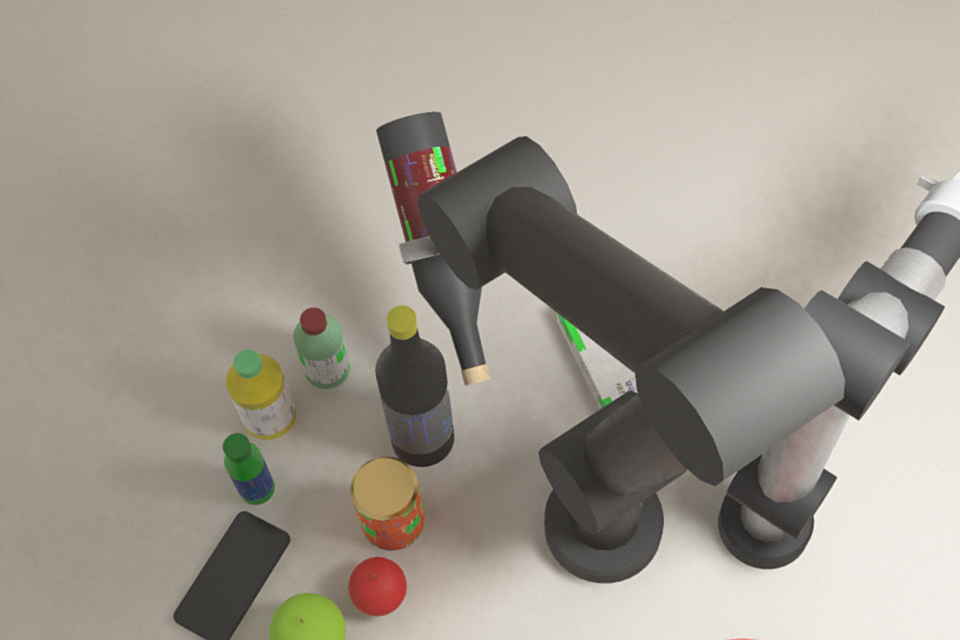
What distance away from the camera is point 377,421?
163.6 centimetres

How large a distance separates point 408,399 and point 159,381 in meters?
0.39

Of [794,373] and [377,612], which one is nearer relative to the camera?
[794,373]

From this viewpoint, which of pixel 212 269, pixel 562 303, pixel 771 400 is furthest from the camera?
pixel 212 269

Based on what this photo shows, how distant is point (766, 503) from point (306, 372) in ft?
1.86

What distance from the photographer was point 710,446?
0.95 m

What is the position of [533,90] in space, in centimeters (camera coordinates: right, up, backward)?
(7.3, 31.3, -186.0)

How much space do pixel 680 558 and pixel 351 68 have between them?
32.13 inches

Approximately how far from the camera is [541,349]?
1674 mm

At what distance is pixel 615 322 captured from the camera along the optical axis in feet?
3.47

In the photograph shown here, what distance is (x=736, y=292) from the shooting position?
1.70 m

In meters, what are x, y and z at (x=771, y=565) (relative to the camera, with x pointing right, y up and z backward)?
(0.324, -0.273, -1.517)

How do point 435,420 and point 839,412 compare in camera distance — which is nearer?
point 839,412

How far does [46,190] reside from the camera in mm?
1810

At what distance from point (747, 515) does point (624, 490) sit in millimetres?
252

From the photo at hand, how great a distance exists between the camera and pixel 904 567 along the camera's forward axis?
1530 millimetres

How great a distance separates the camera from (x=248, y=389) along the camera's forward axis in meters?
1.53
